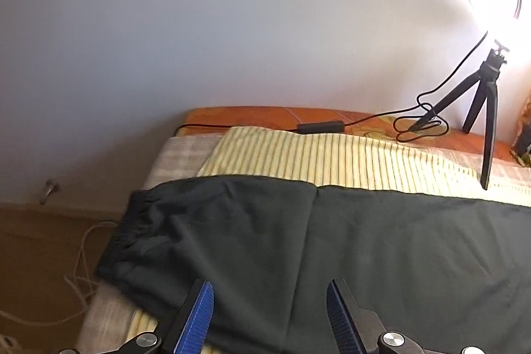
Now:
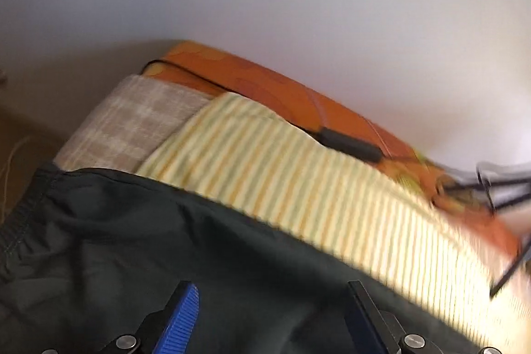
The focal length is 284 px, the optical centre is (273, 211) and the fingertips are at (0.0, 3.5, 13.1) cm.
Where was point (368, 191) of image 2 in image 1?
[340, 147]
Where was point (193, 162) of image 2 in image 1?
[224, 166]
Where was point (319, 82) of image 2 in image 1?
[289, 101]
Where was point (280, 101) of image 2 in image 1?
[267, 121]
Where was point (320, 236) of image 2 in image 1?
[312, 179]
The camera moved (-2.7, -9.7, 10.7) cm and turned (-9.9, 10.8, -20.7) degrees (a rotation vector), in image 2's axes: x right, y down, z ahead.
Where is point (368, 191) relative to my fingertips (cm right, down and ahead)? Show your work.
Match in image 1: (340, 147)
Lens distortion: small
With the camera's turn undone = (340, 147) rotated by (9.9, -10.8, 20.7) degrees = (315, 116)
Shift in y = 116 − 191 = -75 px
Pixels from centre = 116 − 211 = -95 px
Depth = (focal length × move down − pixels from centre × move ahead) / shift = (284 × (-9.7) − (-95) × 10.7) / (-75) = (-2754.8 − (-1016.5)) / (-75) = -1738.3 / (-75) = 23.2 cm
Right of the camera ≈ 8.1 cm
Down from the camera ≈ -1.7 cm
From the fingertips = (right, down, depth) − fingertips = (8.1, -1.7, 23.2) − (0.0, 3.5, 13.1) = (8.1, -5.2, 10.1) cm
Between the fingers? no
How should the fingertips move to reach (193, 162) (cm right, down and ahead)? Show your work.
Match in image 1: (224, 166)
Lens distortion: small
With the camera's turn undone = (224, 166) rotated by (9.9, -10.8, 20.7) degrees = (194, 85)
Shift in y = 85 − 162 = -77 px
Pixels from centre = 85 − 211 = -126 px
Depth = (focal length × move down − pixels from centre × move ahead) / shift = (284 × (-9.7) − (-126) × 10.7) / (-77) = (-2754.8 − (-1348.2)) / (-77) = -1406.6 / (-77) = 18.3 cm
Right of the camera ≈ -5.3 cm
Down from the camera ≈ -3.3 cm
From the fingertips = (right, down, depth) − fingertips = (-5.3, -3.3, 18.3) − (0.0, 3.5, 13.1) = (-5.3, -6.8, 5.2) cm
Between the fingers? no
